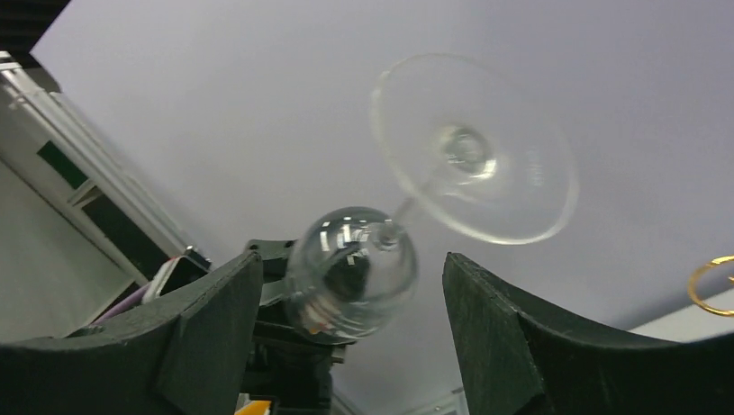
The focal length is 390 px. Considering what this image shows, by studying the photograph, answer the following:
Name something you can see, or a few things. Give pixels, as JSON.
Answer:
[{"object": "bowl", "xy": [352, 273]}]

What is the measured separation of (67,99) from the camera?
0.598 m

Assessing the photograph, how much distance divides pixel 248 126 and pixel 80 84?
27.1cm

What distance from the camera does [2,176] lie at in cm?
255.2

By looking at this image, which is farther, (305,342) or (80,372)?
(305,342)

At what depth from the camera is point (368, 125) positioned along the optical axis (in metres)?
0.567

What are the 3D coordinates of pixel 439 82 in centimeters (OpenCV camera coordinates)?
(9.9, -17.0, 53.2)

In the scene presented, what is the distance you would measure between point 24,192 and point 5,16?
1247 millimetres

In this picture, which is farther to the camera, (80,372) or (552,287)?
(552,287)

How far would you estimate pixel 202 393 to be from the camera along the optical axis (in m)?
0.090

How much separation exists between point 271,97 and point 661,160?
0.561 meters

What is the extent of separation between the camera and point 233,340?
0.113 m

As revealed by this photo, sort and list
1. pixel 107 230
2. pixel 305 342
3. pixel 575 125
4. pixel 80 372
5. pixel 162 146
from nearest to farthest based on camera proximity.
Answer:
pixel 80 372, pixel 305 342, pixel 575 125, pixel 162 146, pixel 107 230

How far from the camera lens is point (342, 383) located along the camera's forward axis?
0.781 meters

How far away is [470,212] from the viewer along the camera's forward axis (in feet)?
1.916

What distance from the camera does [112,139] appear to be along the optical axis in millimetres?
615

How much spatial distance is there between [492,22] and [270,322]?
1.482 feet

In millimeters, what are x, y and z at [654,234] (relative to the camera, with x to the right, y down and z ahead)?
(438, 41, 597)
